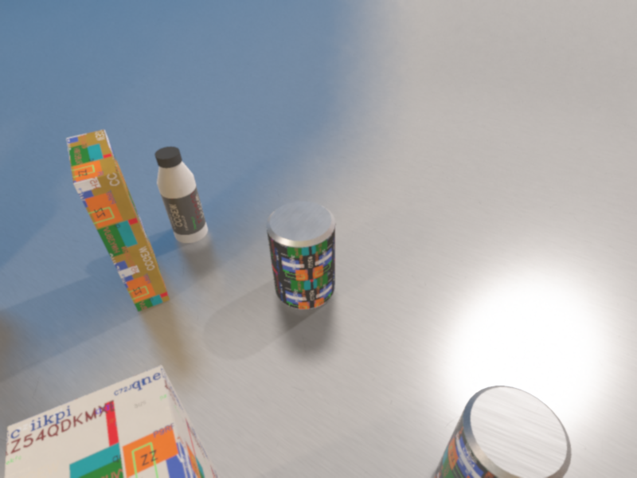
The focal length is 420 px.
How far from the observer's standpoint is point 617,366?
43.4 cm

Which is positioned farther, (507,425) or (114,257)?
(114,257)

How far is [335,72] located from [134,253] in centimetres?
75.9

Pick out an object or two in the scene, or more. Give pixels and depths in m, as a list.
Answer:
- can [302,253]: 0.429 m
- bottle [180,196]: 0.534 m
- box [115,217]: 0.412 m

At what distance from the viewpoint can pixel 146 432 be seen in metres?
0.194

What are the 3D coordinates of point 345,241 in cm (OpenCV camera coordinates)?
(3.7, 0.4, 58.2)

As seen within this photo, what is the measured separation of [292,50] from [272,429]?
1.034m

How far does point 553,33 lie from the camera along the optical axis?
47.63 inches

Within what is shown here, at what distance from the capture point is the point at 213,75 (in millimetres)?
1037

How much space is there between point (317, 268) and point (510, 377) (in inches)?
8.92

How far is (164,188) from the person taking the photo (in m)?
0.526

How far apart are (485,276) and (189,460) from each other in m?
0.429

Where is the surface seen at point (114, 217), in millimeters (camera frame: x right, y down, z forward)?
(-201, -22, 411)

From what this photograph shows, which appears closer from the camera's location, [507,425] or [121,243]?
[507,425]

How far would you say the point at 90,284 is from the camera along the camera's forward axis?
1.749 feet

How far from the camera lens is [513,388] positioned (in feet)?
0.950

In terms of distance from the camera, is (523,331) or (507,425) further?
(523,331)

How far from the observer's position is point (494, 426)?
27.1 centimetres
